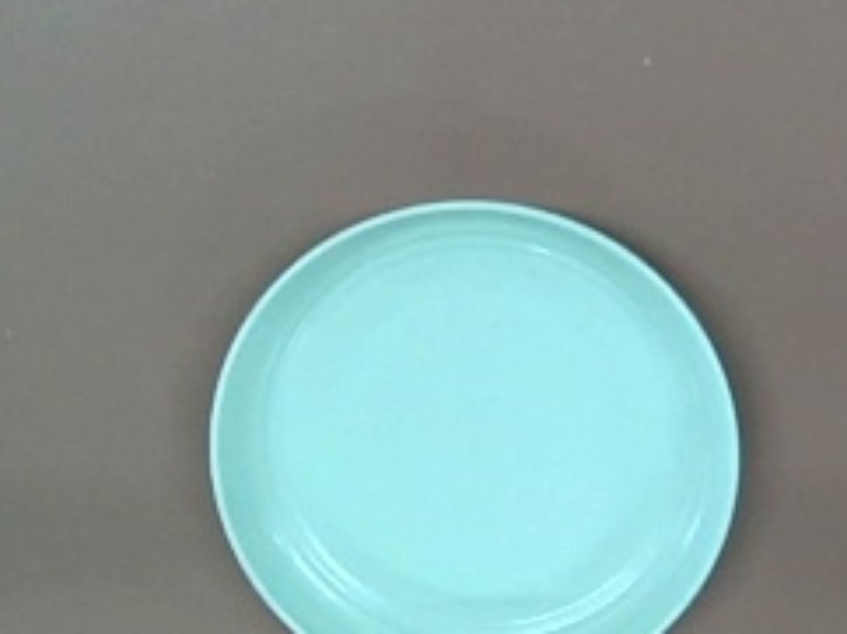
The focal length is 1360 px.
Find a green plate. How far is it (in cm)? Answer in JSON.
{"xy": [477, 453], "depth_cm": 53.0}
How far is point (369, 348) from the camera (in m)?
0.52
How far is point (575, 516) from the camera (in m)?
0.54
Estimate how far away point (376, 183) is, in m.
0.51
